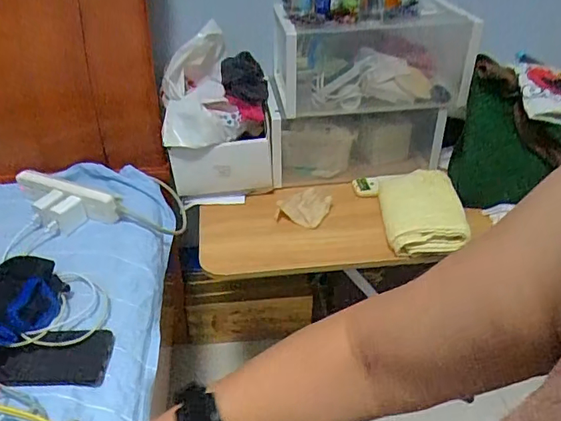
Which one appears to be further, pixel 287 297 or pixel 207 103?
pixel 287 297

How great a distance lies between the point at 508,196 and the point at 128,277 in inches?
27.80

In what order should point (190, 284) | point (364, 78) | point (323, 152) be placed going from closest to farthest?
point (364, 78)
point (323, 152)
point (190, 284)

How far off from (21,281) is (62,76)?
0.445 metres

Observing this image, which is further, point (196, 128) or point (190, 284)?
point (190, 284)

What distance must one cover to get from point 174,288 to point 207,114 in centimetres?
48.2

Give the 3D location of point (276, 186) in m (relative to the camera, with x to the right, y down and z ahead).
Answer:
(-0.008, -0.048, 0.972)

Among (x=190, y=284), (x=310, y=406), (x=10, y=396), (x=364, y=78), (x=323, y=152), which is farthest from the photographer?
(x=190, y=284)

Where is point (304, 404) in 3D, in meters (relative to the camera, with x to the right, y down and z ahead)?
(0.018, 0.145, 0.371)

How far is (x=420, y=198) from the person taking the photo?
0.869m

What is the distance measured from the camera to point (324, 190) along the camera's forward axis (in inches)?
37.64

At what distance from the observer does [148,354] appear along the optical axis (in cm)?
63.6

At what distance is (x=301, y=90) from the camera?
869 mm

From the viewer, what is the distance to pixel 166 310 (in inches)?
46.65

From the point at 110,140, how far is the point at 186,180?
20.0cm

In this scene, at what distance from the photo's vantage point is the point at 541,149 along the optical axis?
2.903ft

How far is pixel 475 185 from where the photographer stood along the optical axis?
0.947 meters

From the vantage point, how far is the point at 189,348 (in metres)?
1.263

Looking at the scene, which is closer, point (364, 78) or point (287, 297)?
point (364, 78)

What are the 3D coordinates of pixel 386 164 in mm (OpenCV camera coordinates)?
(222, -98, 1058)

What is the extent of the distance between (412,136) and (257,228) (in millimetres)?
377

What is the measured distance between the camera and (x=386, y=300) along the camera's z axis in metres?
0.365

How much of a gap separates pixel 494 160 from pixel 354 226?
28.1cm
